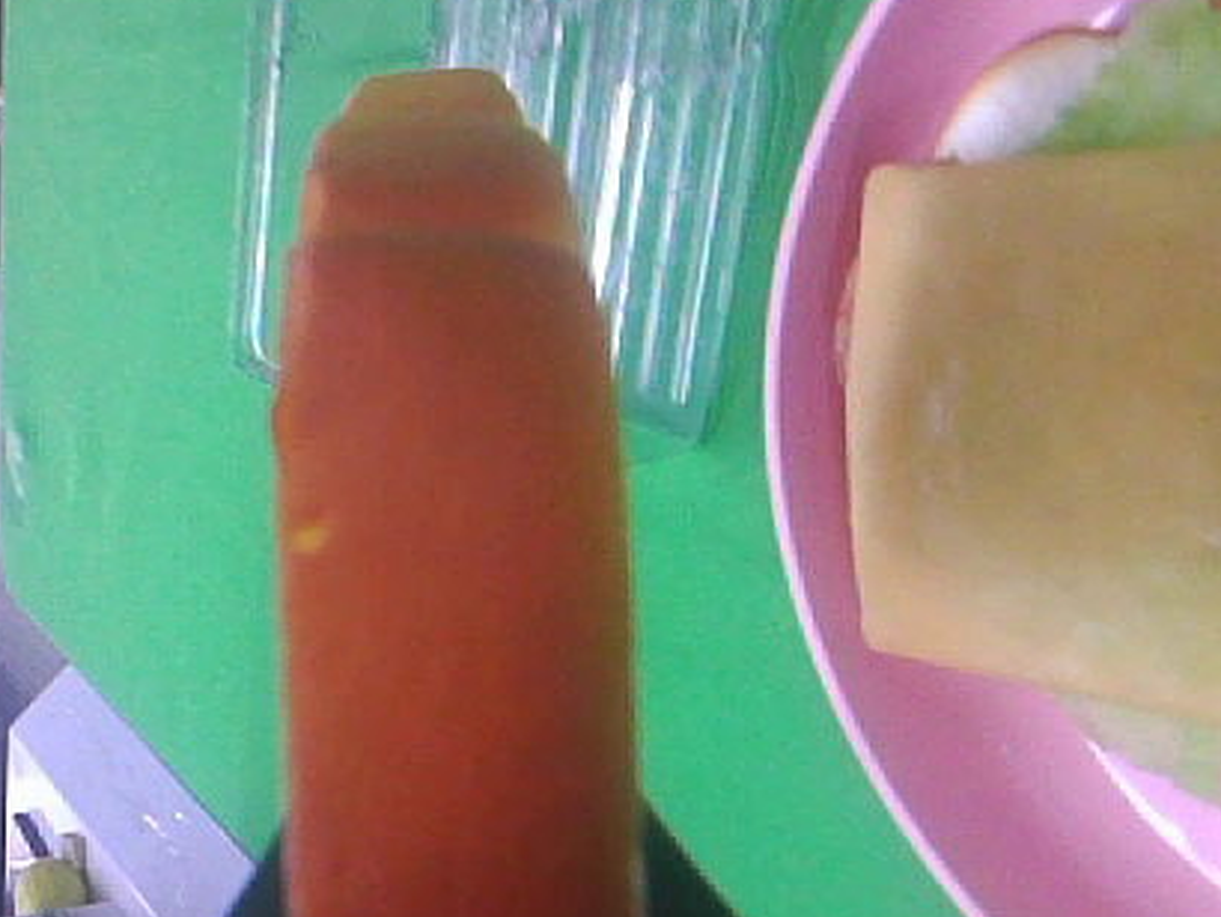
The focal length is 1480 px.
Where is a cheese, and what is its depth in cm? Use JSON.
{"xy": [1121, 424], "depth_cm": 21.2}
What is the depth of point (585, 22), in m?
0.342
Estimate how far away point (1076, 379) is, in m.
0.216
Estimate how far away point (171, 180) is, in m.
0.521
